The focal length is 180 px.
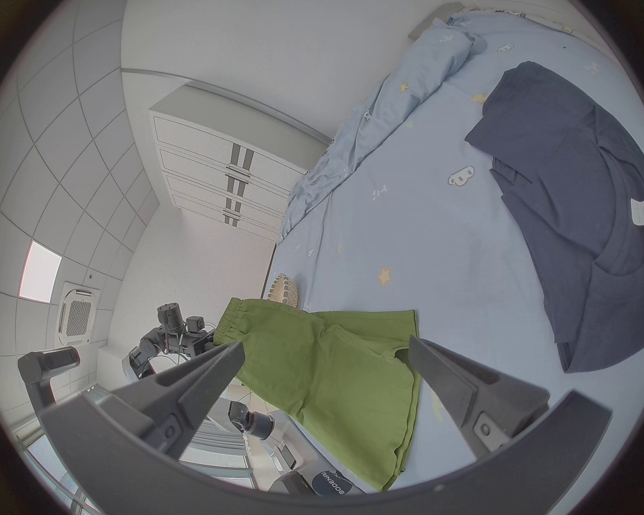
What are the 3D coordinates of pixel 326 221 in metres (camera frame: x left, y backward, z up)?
(-0.019, -0.718, 0.147)

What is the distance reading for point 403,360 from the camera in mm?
238

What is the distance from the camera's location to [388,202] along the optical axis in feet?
1.338

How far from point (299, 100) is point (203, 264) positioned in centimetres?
317.1

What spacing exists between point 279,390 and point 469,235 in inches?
17.69

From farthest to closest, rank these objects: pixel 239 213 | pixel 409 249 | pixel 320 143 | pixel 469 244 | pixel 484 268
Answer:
pixel 239 213, pixel 320 143, pixel 409 249, pixel 469 244, pixel 484 268

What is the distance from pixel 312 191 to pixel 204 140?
1.127 meters

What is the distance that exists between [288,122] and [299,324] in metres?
1.790

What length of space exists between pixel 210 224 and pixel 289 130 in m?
2.643

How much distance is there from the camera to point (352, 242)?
19.58 inches

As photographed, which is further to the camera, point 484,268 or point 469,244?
point 469,244

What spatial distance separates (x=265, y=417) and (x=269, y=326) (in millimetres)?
371

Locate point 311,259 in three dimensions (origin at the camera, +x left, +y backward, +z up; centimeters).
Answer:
(4.4, -72.8, -0.7)

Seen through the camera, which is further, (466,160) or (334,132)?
(334,132)

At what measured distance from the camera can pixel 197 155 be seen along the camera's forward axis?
1.287 metres

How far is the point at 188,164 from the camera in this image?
138.3 centimetres

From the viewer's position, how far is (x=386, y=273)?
0.346m

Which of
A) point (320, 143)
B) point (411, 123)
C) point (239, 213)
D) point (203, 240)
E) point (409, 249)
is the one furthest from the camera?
point (203, 240)

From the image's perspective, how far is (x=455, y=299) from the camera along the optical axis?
0.209 metres

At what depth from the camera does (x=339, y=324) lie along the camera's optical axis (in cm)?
40.0

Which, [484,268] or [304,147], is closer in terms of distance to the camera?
[484,268]

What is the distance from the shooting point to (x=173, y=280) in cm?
285.7

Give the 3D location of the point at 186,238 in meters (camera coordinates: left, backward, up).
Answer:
(2.749, -3.070, 0.379)
